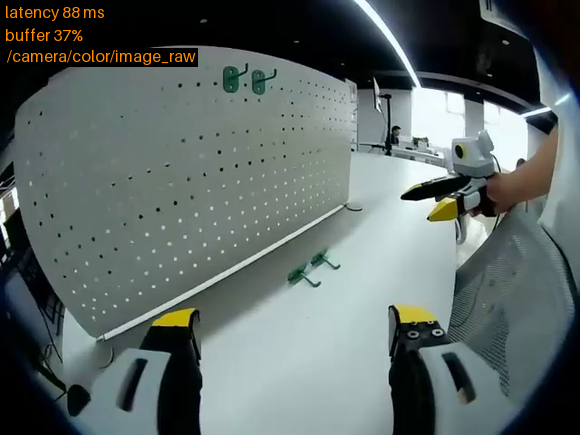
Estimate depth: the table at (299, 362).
It's 17.9 centimeters away.

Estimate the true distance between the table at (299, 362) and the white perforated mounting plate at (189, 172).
Around 27.4 centimeters, point to point.

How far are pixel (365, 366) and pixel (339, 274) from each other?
About 17.1 centimeters apart.

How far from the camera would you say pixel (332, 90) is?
Approximately 37.8 centimeters.

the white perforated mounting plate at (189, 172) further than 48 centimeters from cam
No.

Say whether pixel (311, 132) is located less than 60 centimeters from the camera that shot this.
Yes.

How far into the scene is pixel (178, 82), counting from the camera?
Its depth is about 16.1 centimeters.

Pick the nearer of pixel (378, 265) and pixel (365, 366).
Pixel (365, 366) is the nearer one.

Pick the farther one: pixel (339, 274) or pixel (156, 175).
Pixel (339, 274) is farther.

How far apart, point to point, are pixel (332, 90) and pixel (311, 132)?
That's roughly 14.2 centimeters.

